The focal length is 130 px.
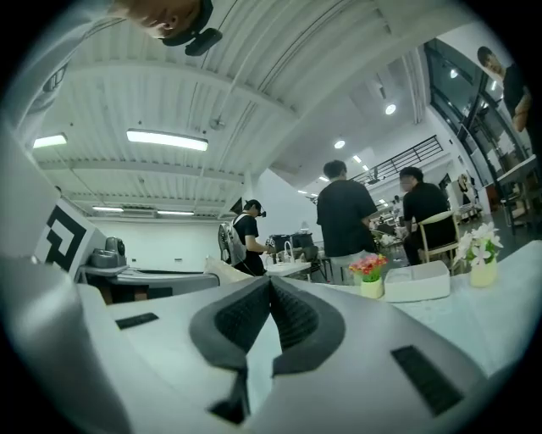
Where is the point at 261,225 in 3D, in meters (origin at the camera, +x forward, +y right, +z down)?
(2.388, -0.158, 0.209)

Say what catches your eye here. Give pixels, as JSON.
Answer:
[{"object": "white tray", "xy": [414, 285]}]

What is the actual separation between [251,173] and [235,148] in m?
0.632

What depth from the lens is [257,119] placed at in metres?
1.642

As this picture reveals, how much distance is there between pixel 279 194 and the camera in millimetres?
4124

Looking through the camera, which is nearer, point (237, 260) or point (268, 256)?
point (237, 260)

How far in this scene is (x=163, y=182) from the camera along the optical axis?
2.562 metres

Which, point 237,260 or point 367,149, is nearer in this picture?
point 237,260

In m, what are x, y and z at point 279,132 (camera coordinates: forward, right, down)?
(1.854, 0.152, -1.326)

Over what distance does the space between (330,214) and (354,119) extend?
6190 mm

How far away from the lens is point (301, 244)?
10.165 ft

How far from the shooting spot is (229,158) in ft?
7.854

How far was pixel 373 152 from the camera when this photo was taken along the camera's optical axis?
5.134 metres

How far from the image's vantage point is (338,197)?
0.915m

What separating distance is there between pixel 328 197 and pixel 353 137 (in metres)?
6.727

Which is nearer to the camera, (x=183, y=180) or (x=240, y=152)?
(x=240, y=152)

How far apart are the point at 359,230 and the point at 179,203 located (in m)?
4.356

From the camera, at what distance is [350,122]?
4392mm
